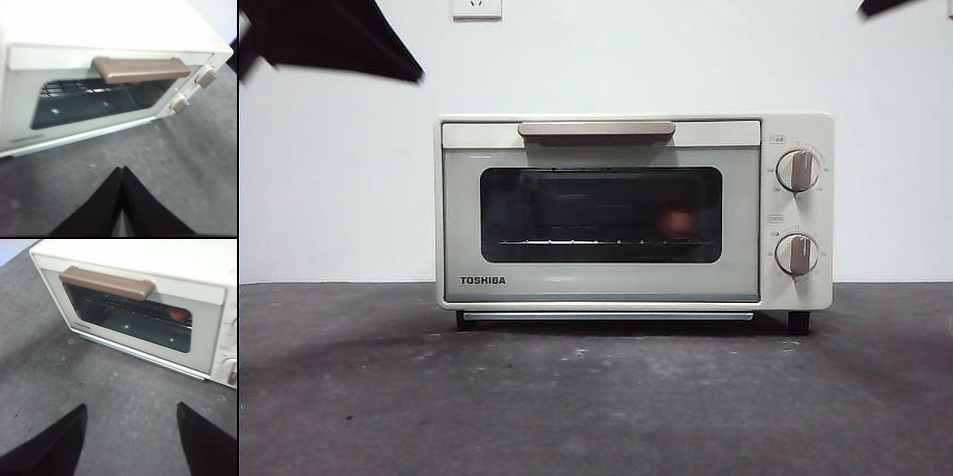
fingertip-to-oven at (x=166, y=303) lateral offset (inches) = right by 1.7
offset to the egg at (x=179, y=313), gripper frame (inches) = right by 2.8 / up by 0.5 / forward by 8.7
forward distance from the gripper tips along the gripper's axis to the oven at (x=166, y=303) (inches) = 7.1
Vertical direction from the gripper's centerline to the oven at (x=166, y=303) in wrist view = up
